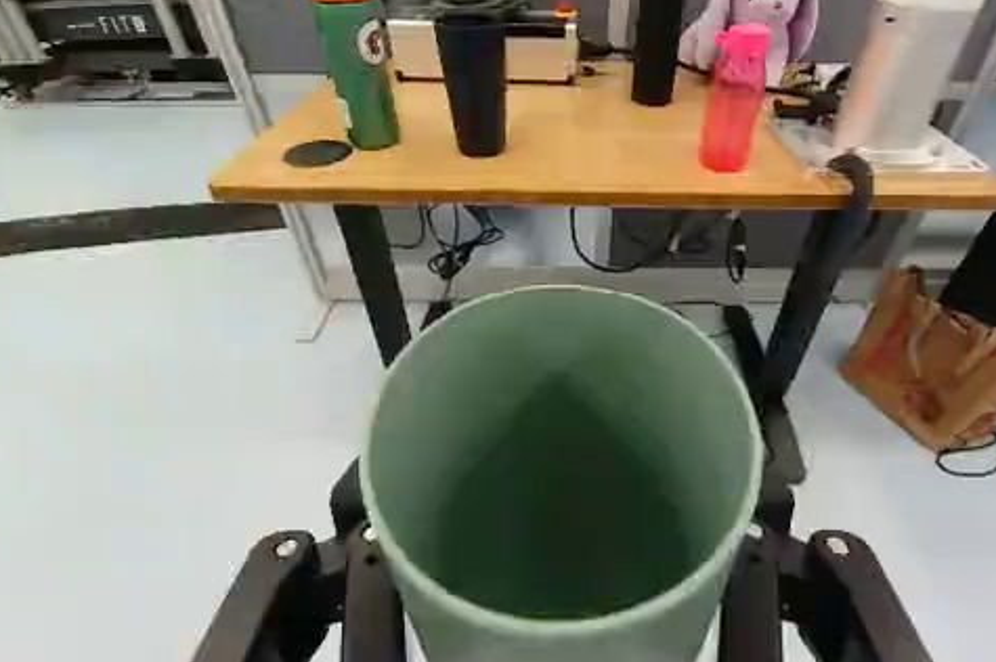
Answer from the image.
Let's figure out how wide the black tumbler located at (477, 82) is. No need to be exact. About 80 mm.
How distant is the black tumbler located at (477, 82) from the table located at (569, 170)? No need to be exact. About 164 mm.
